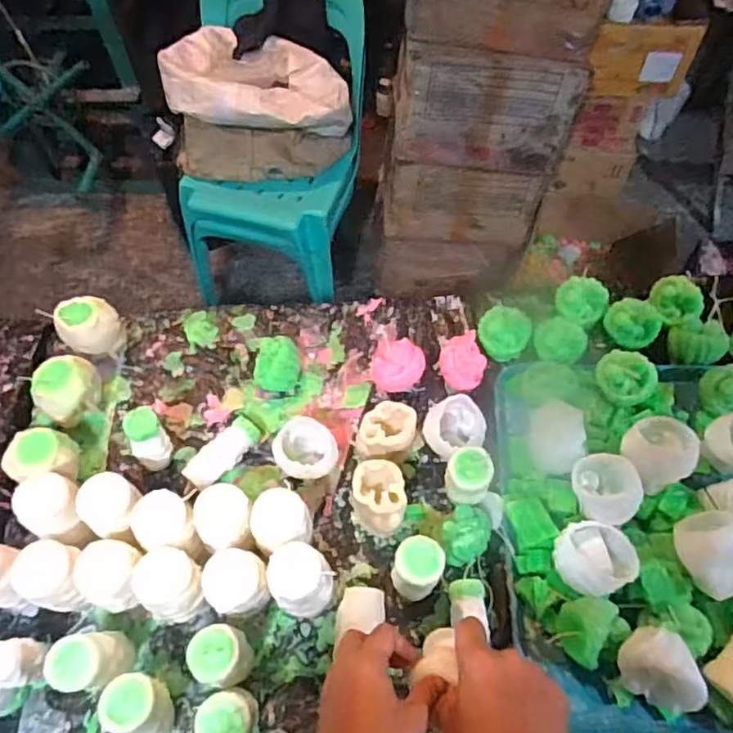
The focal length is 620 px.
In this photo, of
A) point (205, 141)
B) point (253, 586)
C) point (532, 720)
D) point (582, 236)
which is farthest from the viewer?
point (582, 236)

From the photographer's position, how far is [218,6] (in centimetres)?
130.3

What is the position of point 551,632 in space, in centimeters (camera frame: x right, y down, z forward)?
(20.6, 29.6, 68.5)

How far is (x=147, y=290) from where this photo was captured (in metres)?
1.736

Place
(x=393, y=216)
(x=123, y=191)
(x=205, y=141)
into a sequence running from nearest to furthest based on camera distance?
(x=205, y=141) < (x=393, y=216) < (x=123, y=191)

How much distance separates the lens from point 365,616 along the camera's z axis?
2.218 feet

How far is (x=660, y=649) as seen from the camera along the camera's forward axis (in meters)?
0.620

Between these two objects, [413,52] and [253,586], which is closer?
[253,586]

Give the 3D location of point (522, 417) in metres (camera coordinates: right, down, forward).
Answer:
(0.201, 0.066, 0.797)

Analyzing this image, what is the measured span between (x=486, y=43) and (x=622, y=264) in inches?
28.51

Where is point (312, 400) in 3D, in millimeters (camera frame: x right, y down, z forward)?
(-74, 46, 834)

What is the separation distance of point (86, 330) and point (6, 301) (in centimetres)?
110.6

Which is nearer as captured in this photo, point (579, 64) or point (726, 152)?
point (579, 64)

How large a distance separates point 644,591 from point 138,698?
52.5 centimetres

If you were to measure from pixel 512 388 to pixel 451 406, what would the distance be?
105mm

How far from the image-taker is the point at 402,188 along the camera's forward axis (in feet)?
4.480

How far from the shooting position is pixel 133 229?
1.811m

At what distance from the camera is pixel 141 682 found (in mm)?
575

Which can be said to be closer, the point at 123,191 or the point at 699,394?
the point at 699,394

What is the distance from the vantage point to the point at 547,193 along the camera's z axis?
1564mm

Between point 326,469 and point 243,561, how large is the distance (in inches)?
6.01

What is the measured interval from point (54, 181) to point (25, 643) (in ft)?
5.104

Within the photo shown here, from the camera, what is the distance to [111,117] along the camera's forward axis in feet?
5.550
